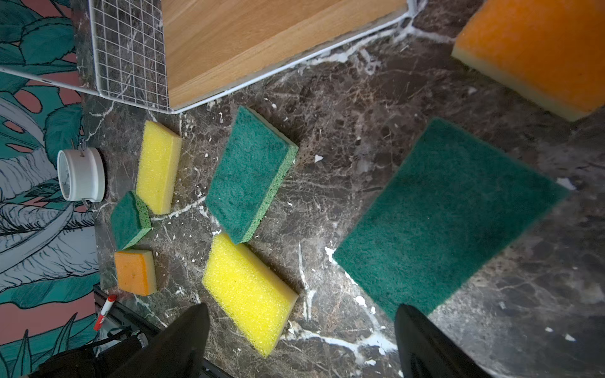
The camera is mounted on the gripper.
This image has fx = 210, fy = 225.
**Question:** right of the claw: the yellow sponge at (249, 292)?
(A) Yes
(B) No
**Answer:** (B) No

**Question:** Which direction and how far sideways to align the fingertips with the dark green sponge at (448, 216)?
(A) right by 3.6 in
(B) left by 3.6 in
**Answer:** (A) right by 3.6 in

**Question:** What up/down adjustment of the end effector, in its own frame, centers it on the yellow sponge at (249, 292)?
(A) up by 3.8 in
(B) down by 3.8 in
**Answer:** (B) down by 3.8 in

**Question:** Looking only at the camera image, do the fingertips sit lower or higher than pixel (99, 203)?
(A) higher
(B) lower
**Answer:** (B) lower

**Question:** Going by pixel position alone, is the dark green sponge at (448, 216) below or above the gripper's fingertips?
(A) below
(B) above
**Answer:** (B) above

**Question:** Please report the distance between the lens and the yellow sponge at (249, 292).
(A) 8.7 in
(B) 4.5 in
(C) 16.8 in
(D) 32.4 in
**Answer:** (A) 8.7 in

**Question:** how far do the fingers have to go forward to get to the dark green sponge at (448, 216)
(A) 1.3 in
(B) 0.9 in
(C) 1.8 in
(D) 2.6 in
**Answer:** (C) 1.8 in

